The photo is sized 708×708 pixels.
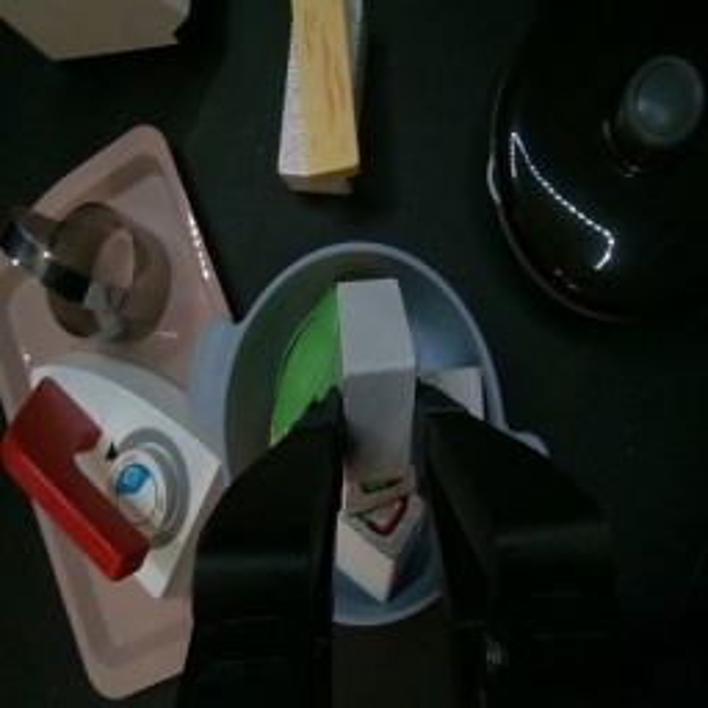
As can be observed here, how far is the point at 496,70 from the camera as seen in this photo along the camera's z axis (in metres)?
0.293

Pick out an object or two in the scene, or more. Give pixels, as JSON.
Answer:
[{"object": "black lid", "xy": [623, 153]}, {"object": "blue-grey bowl", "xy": [289, 322]}, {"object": "metal cup", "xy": [84, 264]}, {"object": "pink tray", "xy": [156, 211]}]

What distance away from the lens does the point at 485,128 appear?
29.2 cm
